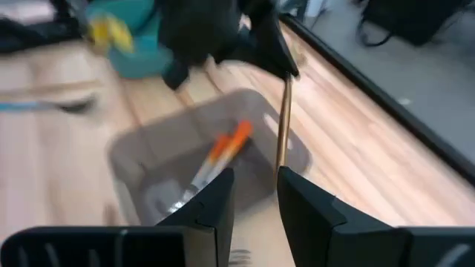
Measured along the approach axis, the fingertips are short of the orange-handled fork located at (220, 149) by 226 millimeters.
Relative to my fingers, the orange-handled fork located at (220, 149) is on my left.
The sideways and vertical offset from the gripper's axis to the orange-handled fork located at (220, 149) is 34 millimeters to the left and 88 millimeters down.
